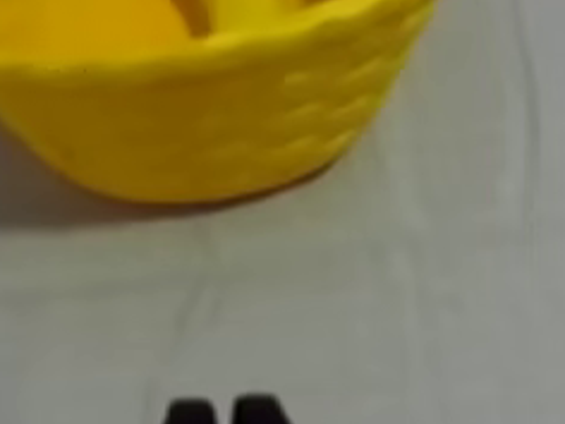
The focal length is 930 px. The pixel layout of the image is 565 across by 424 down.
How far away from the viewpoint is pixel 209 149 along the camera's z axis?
324 mm

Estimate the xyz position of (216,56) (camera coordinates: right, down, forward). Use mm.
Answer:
(-19, -46, 271)

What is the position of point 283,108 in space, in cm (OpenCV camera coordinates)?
(0.0, -3.5, 31.1)

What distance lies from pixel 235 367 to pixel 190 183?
0.232ft

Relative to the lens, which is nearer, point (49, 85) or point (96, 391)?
point (49, 85)

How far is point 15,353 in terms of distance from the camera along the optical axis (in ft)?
1.13

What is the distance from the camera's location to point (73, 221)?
37.3 centimetres

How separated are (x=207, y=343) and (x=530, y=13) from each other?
22.2 centimetres

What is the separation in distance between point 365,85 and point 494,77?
10.7 cm

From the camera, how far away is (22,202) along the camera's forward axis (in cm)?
37.8

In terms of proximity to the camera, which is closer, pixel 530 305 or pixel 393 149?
pixel 530 305

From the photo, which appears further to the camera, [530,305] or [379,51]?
[530,305]

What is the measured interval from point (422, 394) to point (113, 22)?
8.41 inches

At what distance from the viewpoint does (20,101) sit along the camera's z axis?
29.0 centimetres

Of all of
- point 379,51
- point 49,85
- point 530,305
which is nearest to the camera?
point 49,85

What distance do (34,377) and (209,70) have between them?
14.3 cm

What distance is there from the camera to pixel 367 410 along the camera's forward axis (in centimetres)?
33.2

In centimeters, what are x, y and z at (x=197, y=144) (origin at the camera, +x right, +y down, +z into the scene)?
(-2.9, -2.3, 31.9)

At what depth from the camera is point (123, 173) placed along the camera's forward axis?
337 mm

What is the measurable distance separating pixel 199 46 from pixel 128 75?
0.02 metres

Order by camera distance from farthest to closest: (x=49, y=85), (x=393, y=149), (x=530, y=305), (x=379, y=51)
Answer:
(x=393, y=149) > (x=530, y=305) > (x=379, y=51) > (x=49, y=85)

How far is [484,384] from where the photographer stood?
1.102 feet

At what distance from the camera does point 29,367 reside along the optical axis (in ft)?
1.12
